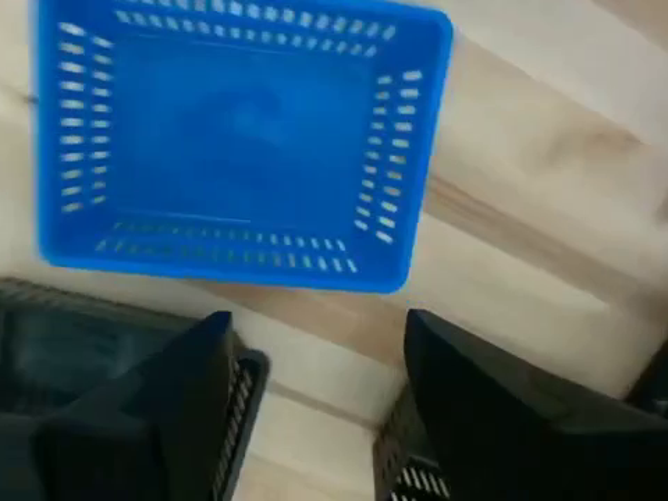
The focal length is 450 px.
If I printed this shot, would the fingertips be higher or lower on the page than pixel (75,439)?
higher
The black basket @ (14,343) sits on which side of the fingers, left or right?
left
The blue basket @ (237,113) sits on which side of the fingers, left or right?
left
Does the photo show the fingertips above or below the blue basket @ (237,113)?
below
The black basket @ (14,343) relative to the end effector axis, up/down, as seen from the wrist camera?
77 millimeters down
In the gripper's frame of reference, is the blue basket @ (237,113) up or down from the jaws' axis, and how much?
42 millimeters up
